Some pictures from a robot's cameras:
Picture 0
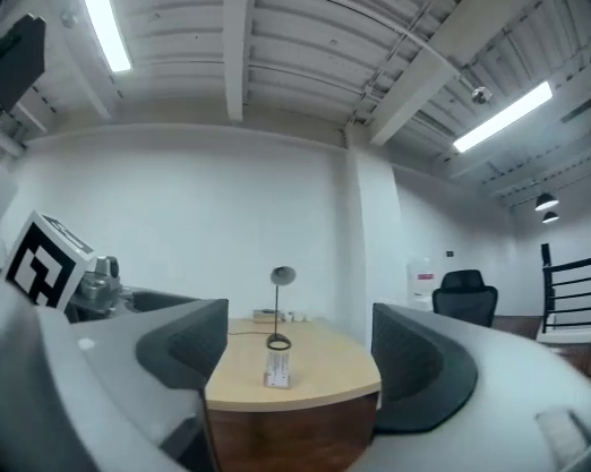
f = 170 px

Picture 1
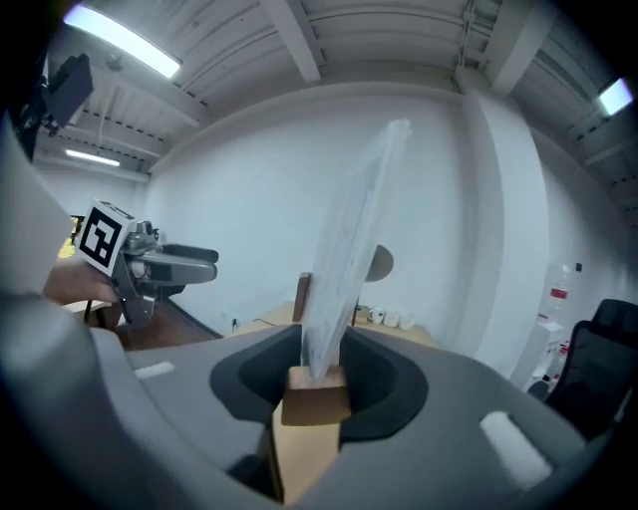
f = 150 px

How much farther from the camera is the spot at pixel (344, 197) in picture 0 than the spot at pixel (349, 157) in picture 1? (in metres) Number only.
0.85
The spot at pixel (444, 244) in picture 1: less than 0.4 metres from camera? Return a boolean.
False
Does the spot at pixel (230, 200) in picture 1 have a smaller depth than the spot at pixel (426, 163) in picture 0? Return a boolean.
True
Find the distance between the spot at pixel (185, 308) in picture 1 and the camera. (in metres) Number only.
1.65
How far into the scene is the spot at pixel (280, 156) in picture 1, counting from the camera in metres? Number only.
1.13
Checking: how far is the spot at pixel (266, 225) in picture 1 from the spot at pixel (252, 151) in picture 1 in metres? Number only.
0.79
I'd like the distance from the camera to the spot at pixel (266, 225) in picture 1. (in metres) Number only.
1.17
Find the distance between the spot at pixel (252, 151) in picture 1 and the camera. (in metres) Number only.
1.22
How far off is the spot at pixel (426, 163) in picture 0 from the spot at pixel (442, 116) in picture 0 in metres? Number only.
0.88
